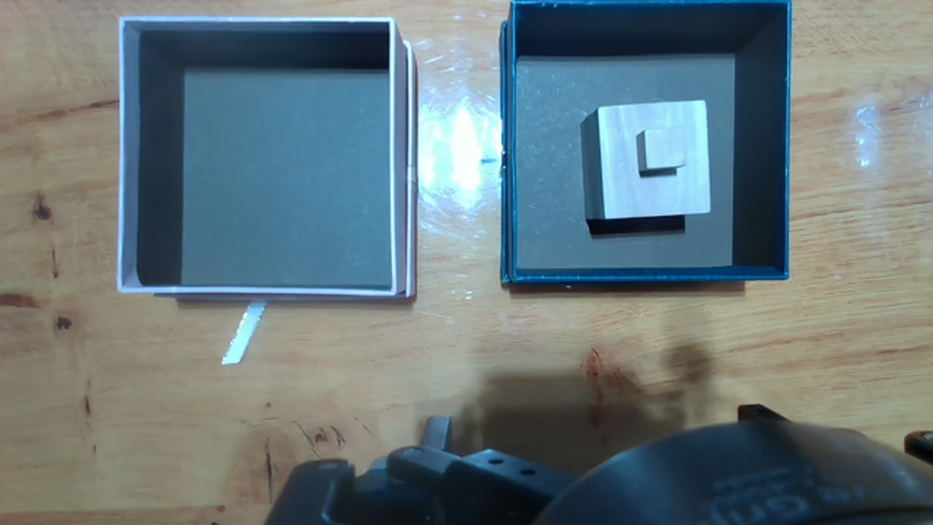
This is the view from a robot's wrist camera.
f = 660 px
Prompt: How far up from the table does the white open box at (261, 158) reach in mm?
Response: 80 millimetres

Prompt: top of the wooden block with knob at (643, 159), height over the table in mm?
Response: 87 millimetres

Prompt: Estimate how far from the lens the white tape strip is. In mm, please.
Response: 427 millimetres

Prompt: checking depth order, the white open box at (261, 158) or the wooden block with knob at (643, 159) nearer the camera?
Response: The wooden block with knob

